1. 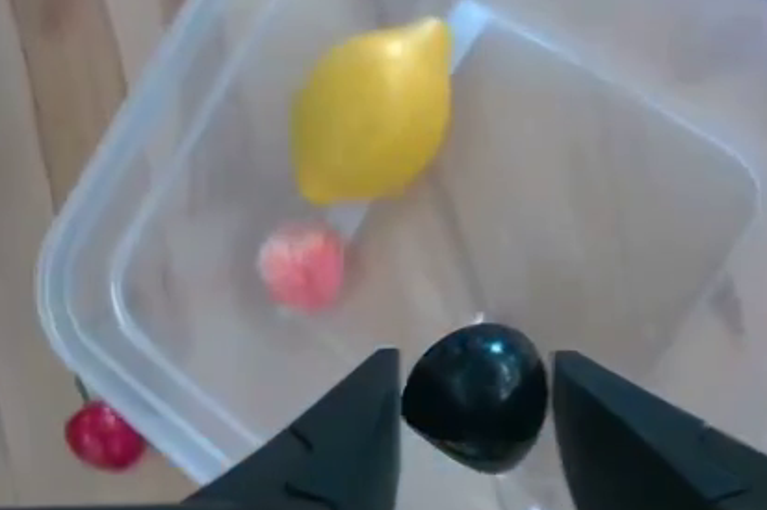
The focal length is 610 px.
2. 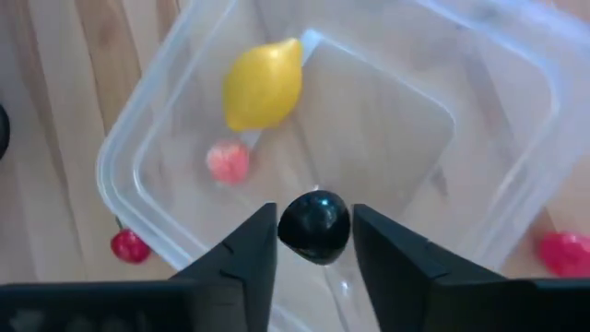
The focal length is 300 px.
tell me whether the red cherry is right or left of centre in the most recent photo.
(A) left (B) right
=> A
